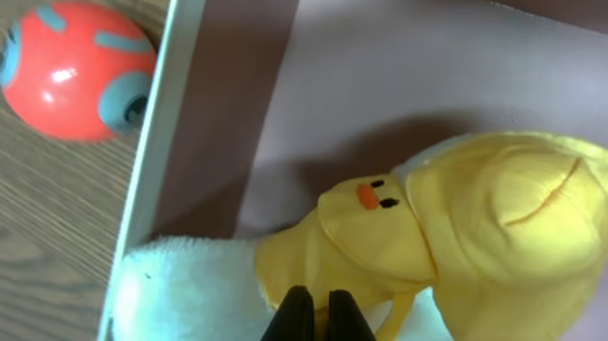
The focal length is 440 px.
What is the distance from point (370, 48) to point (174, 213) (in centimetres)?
10.2

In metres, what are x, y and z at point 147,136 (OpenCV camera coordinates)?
(-0.040, -0.009, 0.114)

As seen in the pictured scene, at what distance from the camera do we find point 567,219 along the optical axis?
0.273 ft

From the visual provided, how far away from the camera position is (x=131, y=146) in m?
0.223

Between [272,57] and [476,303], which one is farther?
[272,57]

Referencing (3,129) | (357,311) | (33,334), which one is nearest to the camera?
(357,311)

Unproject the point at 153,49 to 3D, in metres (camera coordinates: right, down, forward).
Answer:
(-0.064, -0.051, 0.187)

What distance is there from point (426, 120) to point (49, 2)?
0.191 metres

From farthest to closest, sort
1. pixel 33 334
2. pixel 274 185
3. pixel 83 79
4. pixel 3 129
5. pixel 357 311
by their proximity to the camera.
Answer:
pixel 33 334 > pixel 3 129 > pixel 274 185 > pixel 83 79 > pixel 357 311

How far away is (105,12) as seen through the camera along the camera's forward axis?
174mm

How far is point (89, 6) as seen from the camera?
0.566 ft

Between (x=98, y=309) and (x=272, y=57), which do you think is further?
(x=98, y=309)

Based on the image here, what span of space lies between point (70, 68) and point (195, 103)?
0.203 ft

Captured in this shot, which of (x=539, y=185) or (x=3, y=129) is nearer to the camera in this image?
(x=539, y=185)

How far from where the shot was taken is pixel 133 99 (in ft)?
0.583

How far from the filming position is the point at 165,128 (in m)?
0.120

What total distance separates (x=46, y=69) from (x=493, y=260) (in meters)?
0.158

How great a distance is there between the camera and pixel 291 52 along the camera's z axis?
0.626ft

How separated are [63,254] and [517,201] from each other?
0.243 meters

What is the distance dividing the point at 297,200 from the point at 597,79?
0.433ft

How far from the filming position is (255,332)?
0.094 metres

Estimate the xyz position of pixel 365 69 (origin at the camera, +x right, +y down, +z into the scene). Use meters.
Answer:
(0.026, -0.042, 0.184)

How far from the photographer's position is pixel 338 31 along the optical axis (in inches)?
7.23
